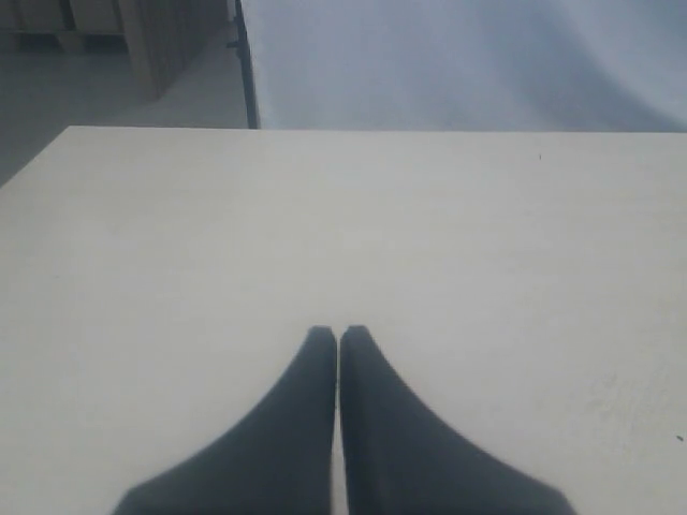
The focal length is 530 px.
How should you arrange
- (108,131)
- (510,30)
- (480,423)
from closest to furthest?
(480,423)
(108,131)
(510,30)

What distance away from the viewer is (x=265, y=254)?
447 millimetres

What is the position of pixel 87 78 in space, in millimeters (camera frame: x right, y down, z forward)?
(-1367, -834, 2871)

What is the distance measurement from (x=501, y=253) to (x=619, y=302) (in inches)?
3.71

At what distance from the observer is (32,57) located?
10.476 ft

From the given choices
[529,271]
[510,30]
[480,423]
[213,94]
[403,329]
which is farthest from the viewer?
[213,94]

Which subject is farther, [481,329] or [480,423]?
[481,329]

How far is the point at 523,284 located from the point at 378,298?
11.4 cm

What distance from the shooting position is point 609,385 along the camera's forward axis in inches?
12.94

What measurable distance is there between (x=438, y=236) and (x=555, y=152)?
0.758ft

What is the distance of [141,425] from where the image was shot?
31.2 cm

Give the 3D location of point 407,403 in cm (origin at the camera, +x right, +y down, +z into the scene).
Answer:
(1.0, 2.7, 8.4)

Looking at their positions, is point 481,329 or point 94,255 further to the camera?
point 94,255

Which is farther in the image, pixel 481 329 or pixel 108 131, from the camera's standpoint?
pixel 108 131

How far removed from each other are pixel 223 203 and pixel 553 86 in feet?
2.03

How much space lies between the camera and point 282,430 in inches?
2.93

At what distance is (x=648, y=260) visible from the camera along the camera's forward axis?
1.430 ft

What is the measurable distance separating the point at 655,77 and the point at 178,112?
2.08 meters

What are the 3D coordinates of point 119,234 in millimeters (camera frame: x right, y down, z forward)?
(-199, 1, 477)

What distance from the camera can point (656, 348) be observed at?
355 millimetres

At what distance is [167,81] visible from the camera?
2.78 metres

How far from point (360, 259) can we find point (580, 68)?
61.6 cm

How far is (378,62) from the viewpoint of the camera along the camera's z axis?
874mm
